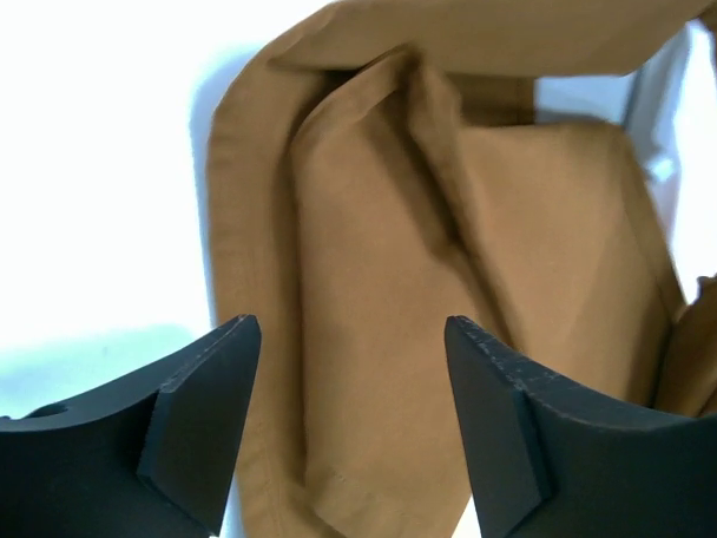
> Report the depth value at the point at x=294, y=468. In millimeters, please. A rough figure will do.
188 mm
> How far are the point at x=464, y=362 and the point at x=97, y=207 from each other? In millimeters, please. A rough figure will do.
121 mm
> Could you work out the distance between the point at x=525, y=177 and the point at x=659, y=287? In millimeters, please. A rough figure will do.
154 mm
> Judging from the image, how far is the point at x=566, y=476 from the point at x=294, y=468? In millimeters, please. A rough figure will do.
150 mm
> Tell me how much more distant the point at x=97, y=207 is than the point at x=464, y=362. In millimeters, please. A rough figure will do.
23 mm
> Is the point at x=566, y=476 nearer to the camera than the point at x=659, y=287, or the other way round?
The point at x=566, y=476
